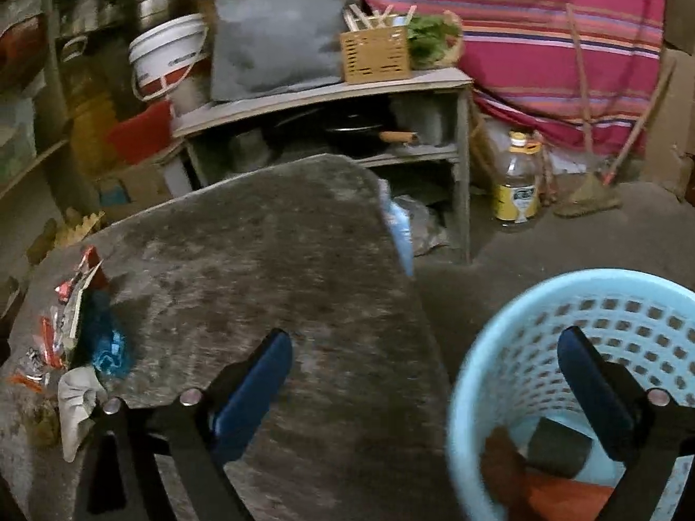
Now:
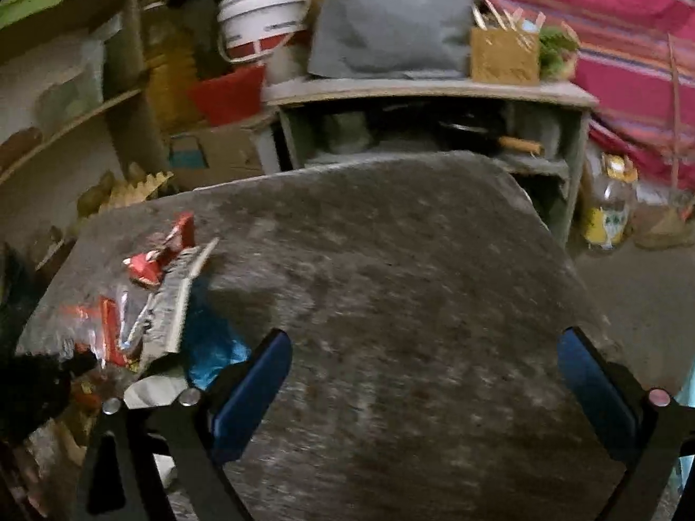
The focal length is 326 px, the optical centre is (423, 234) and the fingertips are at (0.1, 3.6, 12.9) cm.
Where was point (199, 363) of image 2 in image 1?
[95, 350]
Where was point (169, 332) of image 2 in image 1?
[71, 325]
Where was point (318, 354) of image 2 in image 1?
[168, 337]
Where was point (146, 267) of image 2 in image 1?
[67, 290]
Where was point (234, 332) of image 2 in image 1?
[117, 327]
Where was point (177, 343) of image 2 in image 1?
[75, 332]
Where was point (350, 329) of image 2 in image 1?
[188, 317]
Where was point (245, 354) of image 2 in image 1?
[120, 340]
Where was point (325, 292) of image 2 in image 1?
[179, 292]
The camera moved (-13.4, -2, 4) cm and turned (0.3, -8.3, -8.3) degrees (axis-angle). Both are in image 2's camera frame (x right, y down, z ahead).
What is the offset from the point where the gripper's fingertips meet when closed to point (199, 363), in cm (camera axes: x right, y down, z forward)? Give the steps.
Match in image 1: (95, 350)
Lens distortion: too large to triangulate
Depth ~ 16.3 cm
Right of the camera ~ -14.7 cm
Down from the camera ~ 8.5 cm
Offset = (right, down, depth) - fingertips = (-14.7, 8.5, 16.3) - (0.1, 3.6, 12.9) = (-14.8, 4.9, 3.4) cm
If I closed now, would that point be between the fingertips? no
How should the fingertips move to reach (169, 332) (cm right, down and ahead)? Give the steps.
Match in image 1: (71, 325)
Lens distortion: noticeable, but triangulation still works here
Without the rotation = (71, 325) rotated by (-0.3, 8.3, 8.3) degrees = (152, 273)
Disparity in y = 273 - 332 = -59 px
Pixels from centre = 273 - 234 = 39 px
Depth = (focal length * move down - pixels from centre * move ahead) / disparity = (326 * (-2) - 39 * 4) / (-59) = (-652 - 156) / (-59) = -808 / (-59) = 13.7 cm
Right of the camera ~ -14.5 cm
Down from the camera ~ 5.6 cm
Offset = (right, down, depth) - fingertips = (-14.5, 5.6, 13.7) - (0.1, 3.6, 12.9) = (-14.6, 2.0, 0.8) cm
If I closed now, would that point be between the fingertips? no
